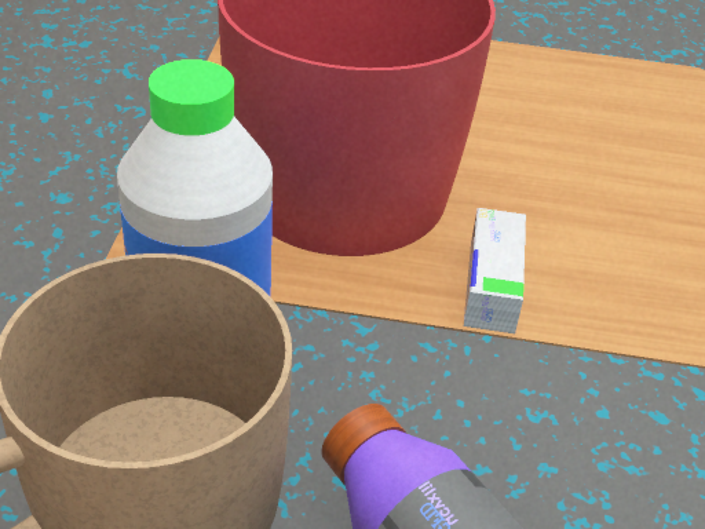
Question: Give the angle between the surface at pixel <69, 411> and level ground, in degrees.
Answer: 86°.

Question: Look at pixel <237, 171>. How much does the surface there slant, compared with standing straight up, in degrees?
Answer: 32°.

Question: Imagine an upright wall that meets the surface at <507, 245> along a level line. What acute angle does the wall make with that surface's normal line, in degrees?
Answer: 0°.

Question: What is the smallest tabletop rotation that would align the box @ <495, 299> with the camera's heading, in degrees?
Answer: 5°.

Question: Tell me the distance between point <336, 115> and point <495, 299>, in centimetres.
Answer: 11 cm.

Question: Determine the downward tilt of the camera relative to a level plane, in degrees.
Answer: 41°.

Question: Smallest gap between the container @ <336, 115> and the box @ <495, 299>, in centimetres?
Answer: 2 cm.

